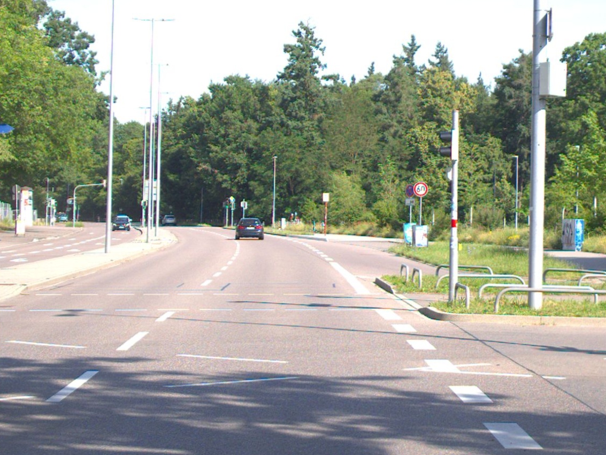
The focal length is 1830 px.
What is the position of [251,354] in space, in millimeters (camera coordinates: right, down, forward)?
(-563, 1374, 20034)

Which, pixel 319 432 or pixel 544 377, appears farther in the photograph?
pixel 544 377

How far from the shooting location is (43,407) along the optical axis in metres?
14.3

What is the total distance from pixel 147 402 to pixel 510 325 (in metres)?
11.3

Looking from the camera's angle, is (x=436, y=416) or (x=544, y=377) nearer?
(x=436, y=416)

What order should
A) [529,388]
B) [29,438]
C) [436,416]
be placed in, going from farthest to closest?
1. [529,388]
2. [436,416]
3. [29,438]

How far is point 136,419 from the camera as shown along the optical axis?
13467 millimetres

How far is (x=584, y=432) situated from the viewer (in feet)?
42.9

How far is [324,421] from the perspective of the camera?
13.5 m

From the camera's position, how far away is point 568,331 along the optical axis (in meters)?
24.6

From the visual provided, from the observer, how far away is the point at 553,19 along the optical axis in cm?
2801

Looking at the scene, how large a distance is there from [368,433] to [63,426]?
219 centimetres

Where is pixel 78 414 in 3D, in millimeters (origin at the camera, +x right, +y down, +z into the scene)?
(-1693, 1396, 13857)

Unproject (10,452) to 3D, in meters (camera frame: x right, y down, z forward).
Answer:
(-1.84, 1.40, 11.54)

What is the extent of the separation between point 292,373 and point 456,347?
409 cm

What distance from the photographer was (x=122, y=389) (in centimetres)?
1579

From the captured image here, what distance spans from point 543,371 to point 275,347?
13.1 feet

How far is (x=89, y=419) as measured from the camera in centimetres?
1340

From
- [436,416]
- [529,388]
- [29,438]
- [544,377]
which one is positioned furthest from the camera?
[544,377]

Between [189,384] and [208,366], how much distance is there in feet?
5.87

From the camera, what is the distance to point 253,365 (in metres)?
18.5

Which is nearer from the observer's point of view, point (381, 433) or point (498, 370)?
point (381, 433)

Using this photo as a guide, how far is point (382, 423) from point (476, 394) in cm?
237
